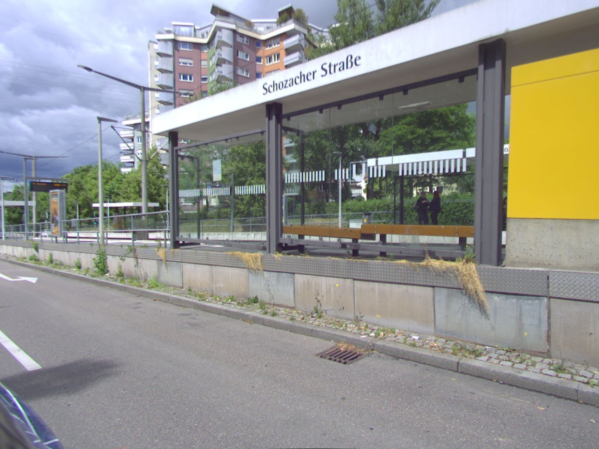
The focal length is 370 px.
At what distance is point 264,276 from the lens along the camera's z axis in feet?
21.3

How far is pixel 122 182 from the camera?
59.8 metres

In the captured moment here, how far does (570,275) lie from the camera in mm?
3461

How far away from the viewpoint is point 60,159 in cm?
4553

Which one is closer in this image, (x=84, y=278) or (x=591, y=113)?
(x=591, y=113)

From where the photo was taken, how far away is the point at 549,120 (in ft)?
11.8

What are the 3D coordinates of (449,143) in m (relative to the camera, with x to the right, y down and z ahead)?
(12.57, -6.58, 30.65)

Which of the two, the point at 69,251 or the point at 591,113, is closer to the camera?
the point at 591,113

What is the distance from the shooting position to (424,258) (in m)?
4.89

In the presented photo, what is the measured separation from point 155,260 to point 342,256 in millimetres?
5709

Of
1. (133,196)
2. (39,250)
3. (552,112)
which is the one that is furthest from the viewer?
(133,196)

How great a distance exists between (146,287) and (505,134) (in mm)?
8045

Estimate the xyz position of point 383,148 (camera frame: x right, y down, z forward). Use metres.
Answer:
(7.38, -6.44, 32.31)

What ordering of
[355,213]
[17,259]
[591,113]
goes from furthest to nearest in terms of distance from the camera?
[355,213] > [17,259] > [591,113]

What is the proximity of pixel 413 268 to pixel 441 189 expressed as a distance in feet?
40.0

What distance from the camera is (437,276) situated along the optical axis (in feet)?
14.4

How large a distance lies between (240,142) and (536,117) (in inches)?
308

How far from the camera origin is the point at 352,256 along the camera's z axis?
5526 millimetres

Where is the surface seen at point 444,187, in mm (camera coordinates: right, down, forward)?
(6190, -1537, 15654)

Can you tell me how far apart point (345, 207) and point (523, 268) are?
108 feet

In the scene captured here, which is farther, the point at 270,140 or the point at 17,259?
the point at 17,259

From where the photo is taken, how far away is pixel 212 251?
308 inches

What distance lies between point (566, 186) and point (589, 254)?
0.66m
